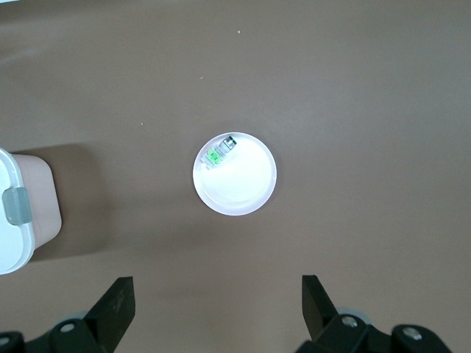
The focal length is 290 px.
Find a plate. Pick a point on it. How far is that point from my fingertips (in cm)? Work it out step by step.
Where the fingertips would meet: pixel (218, 281), depth ≈ 16.4 cm
Plate: pixel (236, 187), depth ≈ 64.4 cm
Ahead = object depth - fingertip depth = 64.4 - 16.4 = 48.0 cm
Right of the fingertips ≈ 1.0 cm
Down from the fingertips ≈ -3.7 cm
Straight-line distance = √(ahead² + right² + down²) = √(48.0² + 1.0² + (-3.7)²) = 48.2 cm
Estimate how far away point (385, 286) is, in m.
0.667
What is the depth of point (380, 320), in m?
0.675
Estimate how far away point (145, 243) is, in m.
0.662
